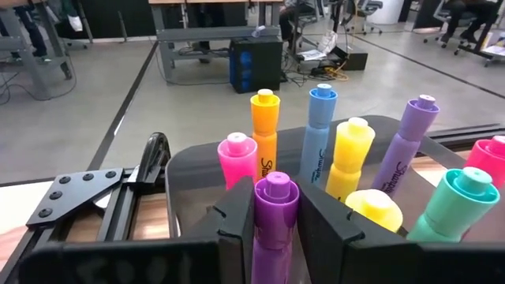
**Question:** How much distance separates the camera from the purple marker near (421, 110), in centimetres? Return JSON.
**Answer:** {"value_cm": 15.6}

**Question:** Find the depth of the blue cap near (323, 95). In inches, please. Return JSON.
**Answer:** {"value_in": 6.7}

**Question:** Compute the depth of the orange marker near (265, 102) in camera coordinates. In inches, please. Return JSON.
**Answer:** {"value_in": 6.3}

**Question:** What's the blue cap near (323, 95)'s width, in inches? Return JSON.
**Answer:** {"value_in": 0.6}

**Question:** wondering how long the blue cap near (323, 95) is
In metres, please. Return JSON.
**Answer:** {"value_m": 0.030}

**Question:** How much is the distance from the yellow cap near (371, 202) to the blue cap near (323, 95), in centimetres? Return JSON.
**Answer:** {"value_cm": 9.8}

